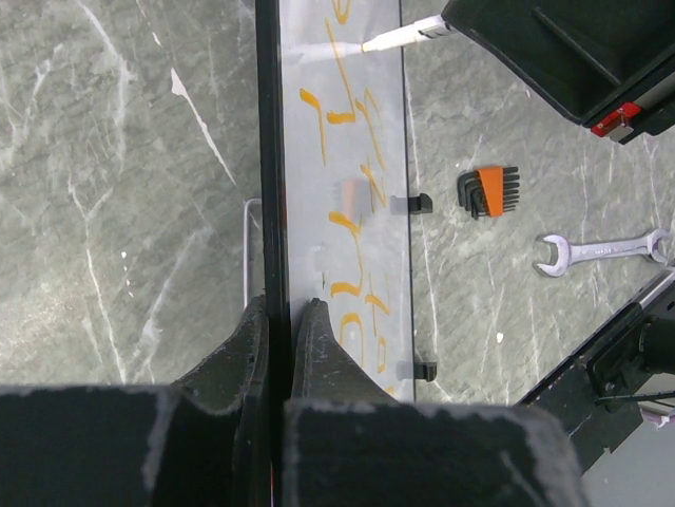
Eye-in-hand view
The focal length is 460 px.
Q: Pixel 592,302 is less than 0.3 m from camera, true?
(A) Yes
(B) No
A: (B) No
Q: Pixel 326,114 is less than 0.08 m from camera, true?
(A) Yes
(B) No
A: (B) No
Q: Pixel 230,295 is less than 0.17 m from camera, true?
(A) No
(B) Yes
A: (A) No
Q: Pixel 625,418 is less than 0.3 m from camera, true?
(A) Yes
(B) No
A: (B) No
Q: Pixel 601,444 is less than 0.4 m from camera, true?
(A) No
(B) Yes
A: (A) No
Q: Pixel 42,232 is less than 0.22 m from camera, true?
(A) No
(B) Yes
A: (A) No
